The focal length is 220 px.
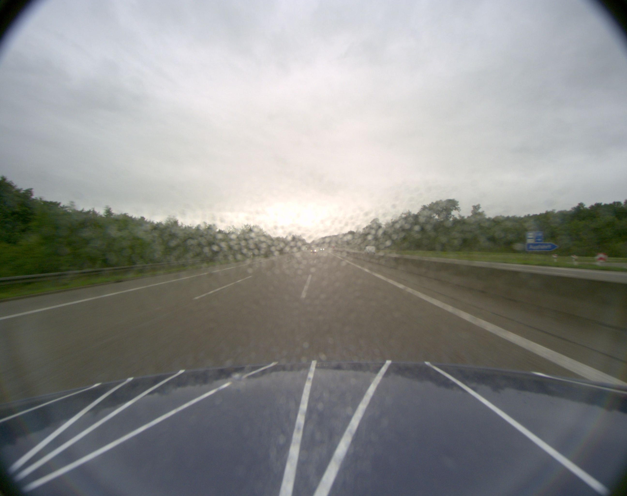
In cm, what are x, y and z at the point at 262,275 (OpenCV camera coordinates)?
(-338, 162, 1417)

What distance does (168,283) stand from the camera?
38.3ft

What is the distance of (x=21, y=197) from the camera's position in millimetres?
40117

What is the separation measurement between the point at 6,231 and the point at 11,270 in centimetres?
3660

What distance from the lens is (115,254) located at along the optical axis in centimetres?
1683

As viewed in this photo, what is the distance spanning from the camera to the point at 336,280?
1115 cm

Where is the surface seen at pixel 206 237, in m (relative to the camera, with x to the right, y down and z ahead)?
(-15.82, -1.93, 32.20)

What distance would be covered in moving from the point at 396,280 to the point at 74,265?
64.3 ft

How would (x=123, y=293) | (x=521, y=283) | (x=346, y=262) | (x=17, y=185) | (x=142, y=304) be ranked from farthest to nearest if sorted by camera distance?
1. (x=17, y=185)
2. (x=346, y=262)
3. (x=123, y=293)
4. (x=142, y=304)
5. (x=521, y=283)

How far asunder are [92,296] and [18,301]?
2048 millimetres

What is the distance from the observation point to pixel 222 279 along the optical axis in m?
12.8

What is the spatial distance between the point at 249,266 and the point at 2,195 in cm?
5211

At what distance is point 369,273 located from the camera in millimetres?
13387

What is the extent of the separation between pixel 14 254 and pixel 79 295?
38.7 feet

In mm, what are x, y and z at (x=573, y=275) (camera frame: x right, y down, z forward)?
(16247, 1545, 13828)

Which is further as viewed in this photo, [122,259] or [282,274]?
[122,259]

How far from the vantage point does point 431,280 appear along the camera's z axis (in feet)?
33.0

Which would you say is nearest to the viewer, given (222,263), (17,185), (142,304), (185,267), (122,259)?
(142,304)

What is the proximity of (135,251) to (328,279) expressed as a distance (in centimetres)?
1866

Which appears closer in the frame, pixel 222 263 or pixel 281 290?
pixel 281 290

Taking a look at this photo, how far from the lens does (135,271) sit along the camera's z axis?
15368 mm

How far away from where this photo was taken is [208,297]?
26.6ft
